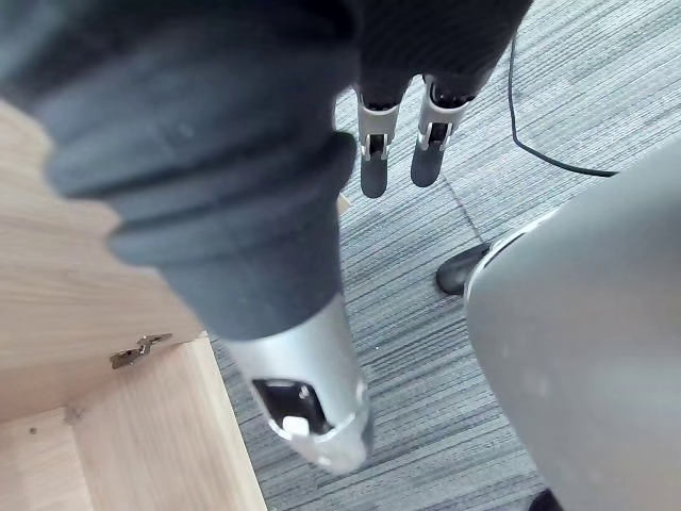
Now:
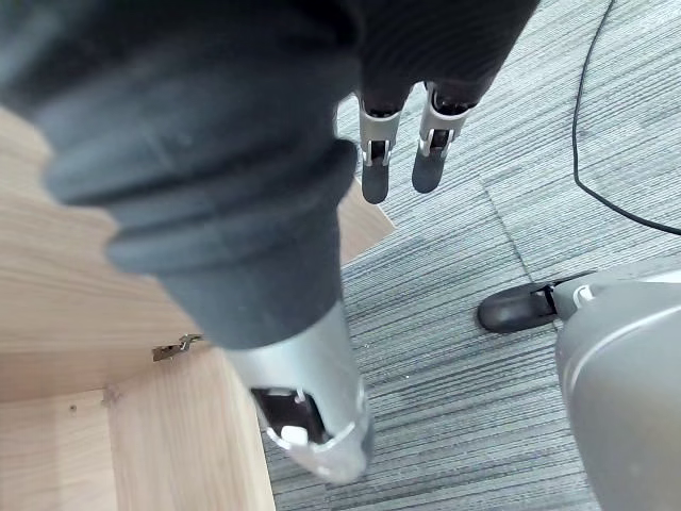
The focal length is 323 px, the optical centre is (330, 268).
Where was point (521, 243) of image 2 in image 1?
[470, 207]
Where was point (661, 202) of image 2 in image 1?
[592, 155]
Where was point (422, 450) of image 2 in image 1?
[398, 415]
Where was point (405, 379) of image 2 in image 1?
[376, 351]
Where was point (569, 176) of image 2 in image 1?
[509, 137]
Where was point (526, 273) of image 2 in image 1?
[477, 235]
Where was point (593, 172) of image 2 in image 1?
[530, 132]
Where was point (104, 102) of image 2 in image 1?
on the gripper
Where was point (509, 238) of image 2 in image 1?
[458, 204]
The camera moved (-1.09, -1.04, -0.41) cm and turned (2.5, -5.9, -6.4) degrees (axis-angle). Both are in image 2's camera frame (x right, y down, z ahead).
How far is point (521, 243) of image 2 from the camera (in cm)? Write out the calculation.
In image 1: (470, 207)
Lens distortion: small
Corrected for the turn = (470, 207) rotated by (-2.5, 5.9, 6.4) degrees = (516, 237)
Disparity in y = 237 − 243 = -6 px, too small to triangulate
Estimated depth ≈ 55.0 cm
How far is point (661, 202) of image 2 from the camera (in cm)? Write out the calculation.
In image 1: (592, 155)
Lens distortion: small
Corrected for the turn = (592, 155) rotated by (-2.5, 5.9, 6.4) degrees = (660, 195)
Disparity in y = 195 − 202 = -7 px, too small to triangulate
Estimated depth ≈ 48.2 cm
